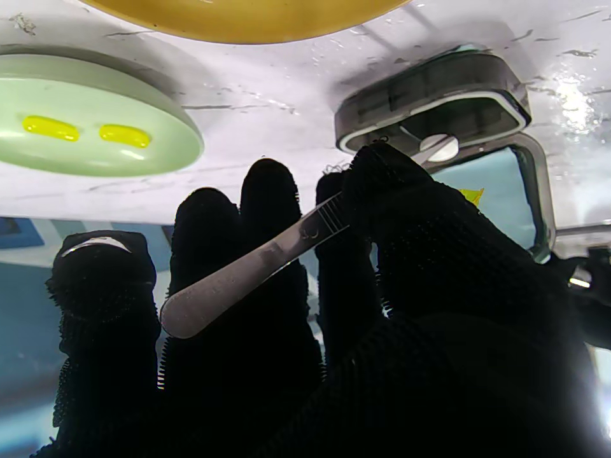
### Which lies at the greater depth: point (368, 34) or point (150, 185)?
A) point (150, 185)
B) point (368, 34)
A)

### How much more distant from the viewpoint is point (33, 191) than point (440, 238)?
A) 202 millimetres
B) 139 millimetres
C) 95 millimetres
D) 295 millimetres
A)

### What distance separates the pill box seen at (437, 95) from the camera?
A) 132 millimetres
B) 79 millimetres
A)

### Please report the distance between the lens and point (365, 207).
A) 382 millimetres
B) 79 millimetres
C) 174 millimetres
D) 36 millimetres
B)

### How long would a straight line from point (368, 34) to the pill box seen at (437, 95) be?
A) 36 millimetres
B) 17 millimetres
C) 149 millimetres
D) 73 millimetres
A)

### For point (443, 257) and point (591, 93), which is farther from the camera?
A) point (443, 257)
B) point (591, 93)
B)

